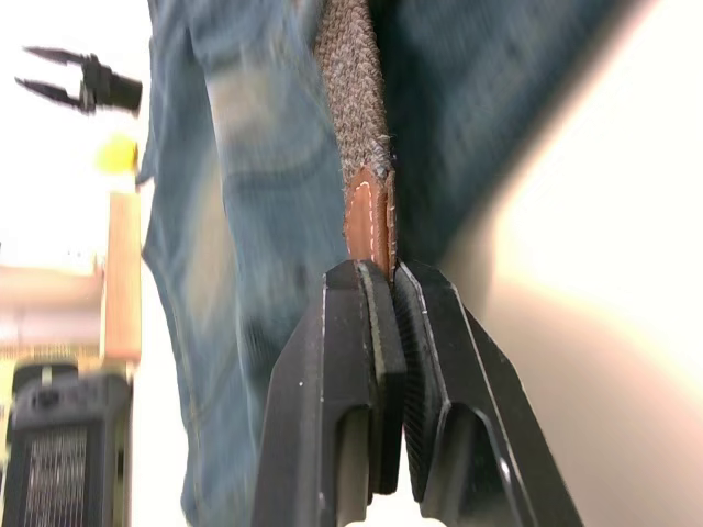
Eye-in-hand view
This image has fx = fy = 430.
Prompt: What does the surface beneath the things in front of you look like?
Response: It is a plain, pale surface that looks white or cream.

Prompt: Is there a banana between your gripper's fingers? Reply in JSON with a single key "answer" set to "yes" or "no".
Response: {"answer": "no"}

Prompt: Which is closer to the camera if you compare the spot at pixel (138, 363) and the spot at pixel (446, 240)?
Response: The spot at pixel (446, 240)

Prompt: i need the depth for the belt at pixel (355, 99)
Report lengths in mm.
Response: 98 mm

Prompt: Distance of the spot at pixel (236, 165) from the lens? Report lengths in mm.
Response: 172 mm

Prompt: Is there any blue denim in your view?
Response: Yes, there is blue denim in view.

Prompt: Estimate the distance between the camera and the spot at pixel (309, 15). Report lengths in mm.
Response: 121 mm

